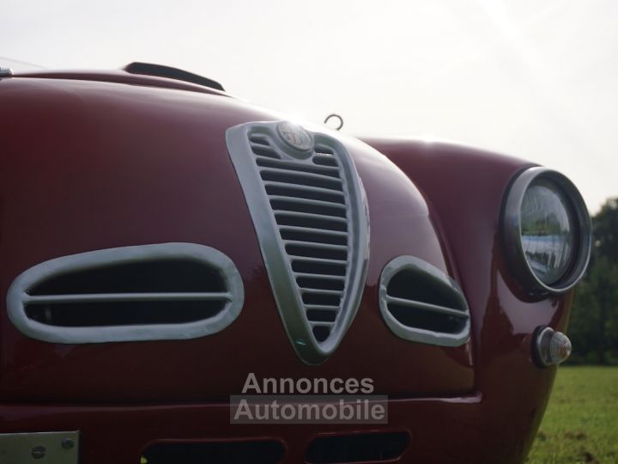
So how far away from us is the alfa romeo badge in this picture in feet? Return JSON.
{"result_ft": 5.5}
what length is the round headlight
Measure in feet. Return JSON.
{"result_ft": 0.7}
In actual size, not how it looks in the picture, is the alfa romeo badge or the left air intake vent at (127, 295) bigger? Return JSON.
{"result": "left air intake vent"}
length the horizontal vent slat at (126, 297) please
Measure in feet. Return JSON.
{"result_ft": 0.8}
